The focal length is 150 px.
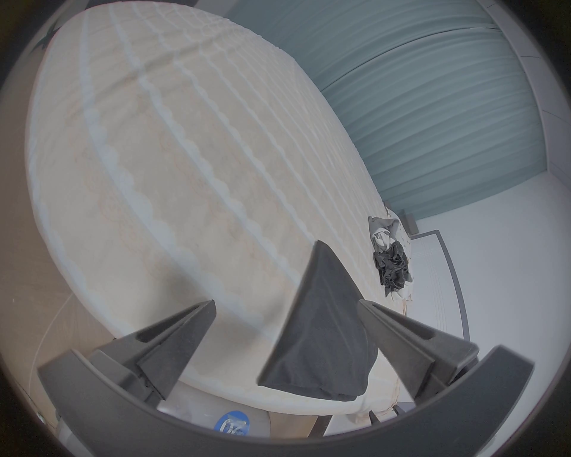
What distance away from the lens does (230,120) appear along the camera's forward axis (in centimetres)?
18.9

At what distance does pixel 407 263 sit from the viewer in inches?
23.62

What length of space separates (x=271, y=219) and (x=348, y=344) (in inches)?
10.28

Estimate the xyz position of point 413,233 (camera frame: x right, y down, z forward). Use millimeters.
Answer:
(1359, 51, 1329)

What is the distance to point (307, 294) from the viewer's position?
0.19 meters

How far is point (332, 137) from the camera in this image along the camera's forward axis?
0.57 m

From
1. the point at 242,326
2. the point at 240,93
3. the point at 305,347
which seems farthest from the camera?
the point at 240,93

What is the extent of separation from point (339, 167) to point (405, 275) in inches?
22.52

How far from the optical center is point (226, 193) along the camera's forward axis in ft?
0.52

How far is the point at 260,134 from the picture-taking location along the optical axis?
230 millimetres

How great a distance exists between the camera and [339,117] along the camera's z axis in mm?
1244

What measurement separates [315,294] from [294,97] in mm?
570

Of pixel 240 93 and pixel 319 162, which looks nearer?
pixel 240 93

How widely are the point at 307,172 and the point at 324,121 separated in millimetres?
469

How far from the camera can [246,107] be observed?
0.23 m

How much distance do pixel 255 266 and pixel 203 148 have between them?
0.473 ft

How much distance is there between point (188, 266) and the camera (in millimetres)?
112

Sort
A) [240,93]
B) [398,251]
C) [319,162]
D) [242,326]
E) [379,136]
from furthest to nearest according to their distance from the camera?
[379,136], [398,251], [319,162], [240,93], [242,326]

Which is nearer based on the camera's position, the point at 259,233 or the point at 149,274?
the point at 149,274

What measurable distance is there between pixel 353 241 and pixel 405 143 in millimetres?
1461

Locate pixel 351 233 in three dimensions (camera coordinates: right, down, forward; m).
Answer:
(0.182, 0.013, 0.398)

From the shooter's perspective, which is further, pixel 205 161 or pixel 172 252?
pixel 205 161

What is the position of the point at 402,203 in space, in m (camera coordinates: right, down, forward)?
(1.331, -0.290, 1.463)
